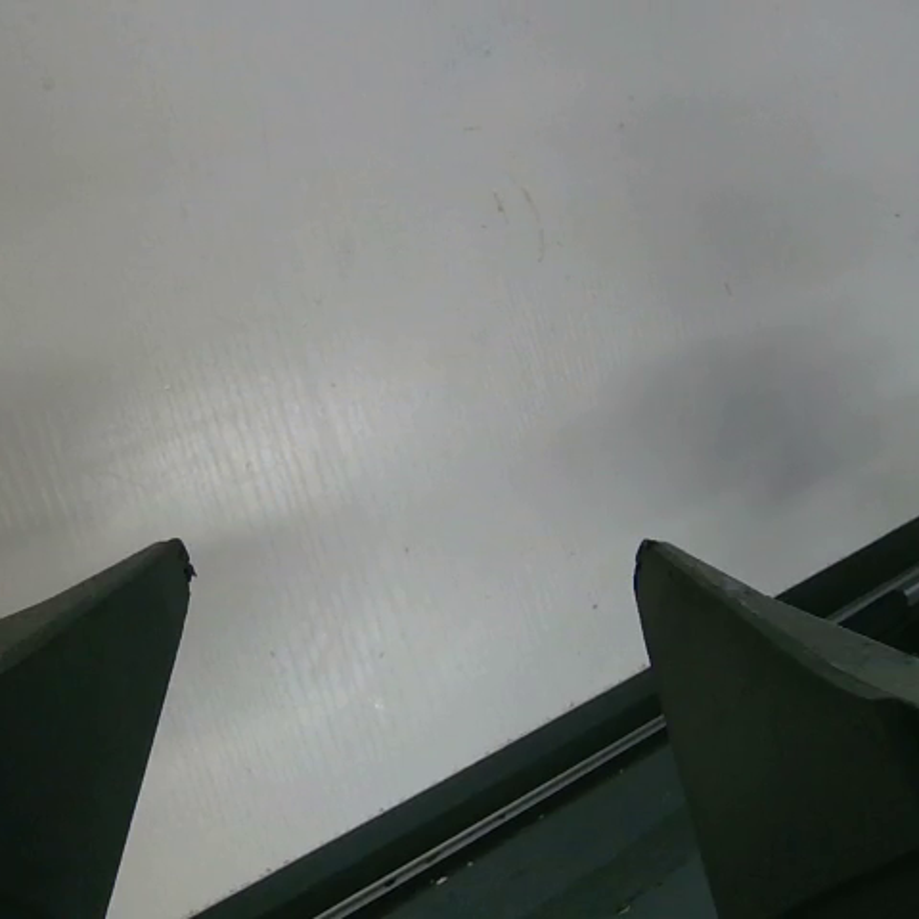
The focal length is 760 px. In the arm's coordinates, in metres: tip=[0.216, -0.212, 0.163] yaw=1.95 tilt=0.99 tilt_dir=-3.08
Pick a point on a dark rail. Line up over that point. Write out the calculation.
Dark rail: pixel (567, 785)
Going straight down, the gripper lands at: (242, 527)
Error right in the picture ≈ 0.152 m
Error up in the picture ≈ -0.124 m
Picture right, in the arm's axes = (cos(yaw), sin(yaw)) = (cos(1.95), sin(1.95)) = (-0.370, 0.929)
Picture up, in the arm's axes = (-sin(yaw), cos(yaw)) = (-0.929, -0.370)
Move = error right * picture right + error up * picture up = 0.152 * (-0.370, 0.929) + (-0.124) * (-0.929, -0.370) = (0.059, 0.187) m
Goal = tip + move = (0.216, -0.212) + (0.059, 0.187) = (0.275, -0.025) m
Length of the move = sqrt(0.059^2 + 0.187^2) = 0.196 m
Lined up already (within 0.02 m)? 0.196 >= 0.02, so no
